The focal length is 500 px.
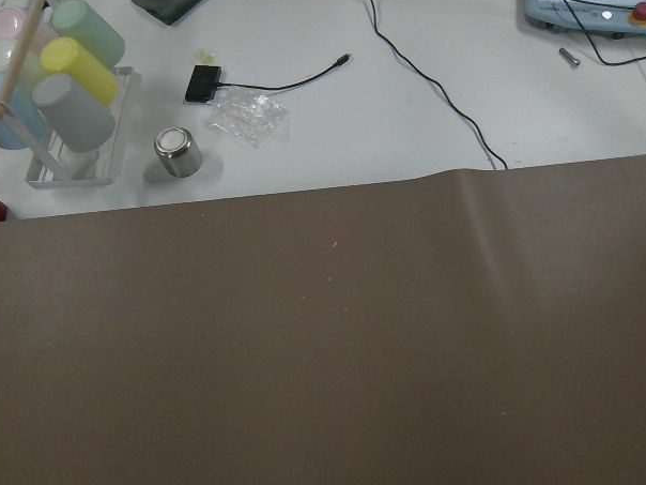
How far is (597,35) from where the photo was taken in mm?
818

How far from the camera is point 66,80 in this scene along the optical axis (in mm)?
642

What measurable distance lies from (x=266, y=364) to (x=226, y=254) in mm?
137

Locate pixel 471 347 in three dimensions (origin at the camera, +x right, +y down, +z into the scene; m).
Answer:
(0.150, 0.106, 0.500)

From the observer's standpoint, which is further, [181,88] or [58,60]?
[181,88]

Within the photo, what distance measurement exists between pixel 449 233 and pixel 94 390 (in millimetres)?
411

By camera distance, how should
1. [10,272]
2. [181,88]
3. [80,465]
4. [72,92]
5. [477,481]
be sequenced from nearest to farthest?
[477,481] < [80,465] < [10,272] < [72,92] < [181,88]

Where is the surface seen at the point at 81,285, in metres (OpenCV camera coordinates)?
(-0.272, 0.048, 0.563)

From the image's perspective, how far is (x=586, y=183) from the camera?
1.885 feet

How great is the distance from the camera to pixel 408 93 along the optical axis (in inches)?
31.30

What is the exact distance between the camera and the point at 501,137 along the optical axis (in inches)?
29.21

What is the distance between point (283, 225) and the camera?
57.9 cm

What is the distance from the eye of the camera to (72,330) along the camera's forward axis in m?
0.540

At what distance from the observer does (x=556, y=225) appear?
554 mm

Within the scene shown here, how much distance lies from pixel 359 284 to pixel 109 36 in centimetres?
52.9

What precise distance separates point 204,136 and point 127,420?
0.450m

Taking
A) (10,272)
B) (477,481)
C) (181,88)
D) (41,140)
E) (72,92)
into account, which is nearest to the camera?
(477,481)

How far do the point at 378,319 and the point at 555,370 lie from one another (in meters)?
0.180

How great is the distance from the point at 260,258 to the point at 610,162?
0.426 m

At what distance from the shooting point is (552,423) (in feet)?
1.515

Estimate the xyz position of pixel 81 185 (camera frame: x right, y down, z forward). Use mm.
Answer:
(-362, -85, 753)

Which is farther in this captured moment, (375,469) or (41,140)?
(41,140)
